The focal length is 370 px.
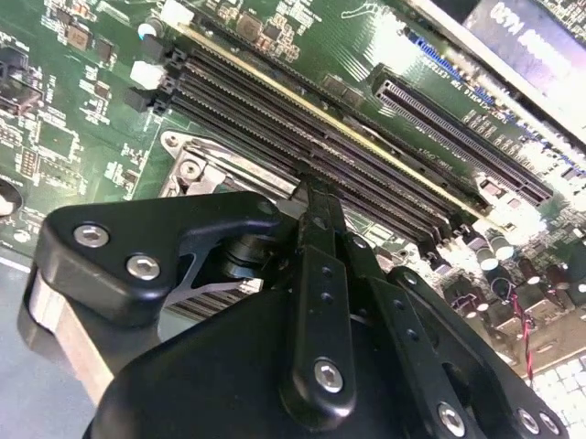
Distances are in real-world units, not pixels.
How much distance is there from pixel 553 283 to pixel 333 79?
153 mm

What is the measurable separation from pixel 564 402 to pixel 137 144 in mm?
230

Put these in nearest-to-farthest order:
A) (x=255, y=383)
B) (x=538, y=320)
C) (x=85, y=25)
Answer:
(x=255, y=383) → (x=85, y=25) → (x=538, y=320)

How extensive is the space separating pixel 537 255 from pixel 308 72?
14.8cm

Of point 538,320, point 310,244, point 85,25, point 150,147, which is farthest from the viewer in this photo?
point 538,320

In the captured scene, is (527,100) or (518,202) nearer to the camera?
(527,100)

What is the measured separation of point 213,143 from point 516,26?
11.8cm

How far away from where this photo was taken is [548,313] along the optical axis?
186mm

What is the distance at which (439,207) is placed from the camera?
0.165m

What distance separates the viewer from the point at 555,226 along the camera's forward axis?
172mm

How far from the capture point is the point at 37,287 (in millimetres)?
71

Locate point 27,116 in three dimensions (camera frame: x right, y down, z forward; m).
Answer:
(-0.114, -0.044, 0.155)

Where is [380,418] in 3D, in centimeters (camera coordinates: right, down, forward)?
(1.6, 3.7, 6.6)

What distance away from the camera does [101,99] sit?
0.148 meters

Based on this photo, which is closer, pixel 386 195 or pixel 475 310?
pixel 386 195

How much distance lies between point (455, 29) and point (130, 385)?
0.078 meters

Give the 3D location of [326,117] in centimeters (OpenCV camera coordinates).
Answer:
(1.4, -3.9, 14.3)

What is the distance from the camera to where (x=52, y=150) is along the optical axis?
0.165 m

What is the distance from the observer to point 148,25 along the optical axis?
0.123 metres

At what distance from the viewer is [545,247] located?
180 millimetres

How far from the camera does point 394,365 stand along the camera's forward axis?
0.074m

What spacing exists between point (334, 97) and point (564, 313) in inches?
6.36

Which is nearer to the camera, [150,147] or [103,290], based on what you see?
[103,290]
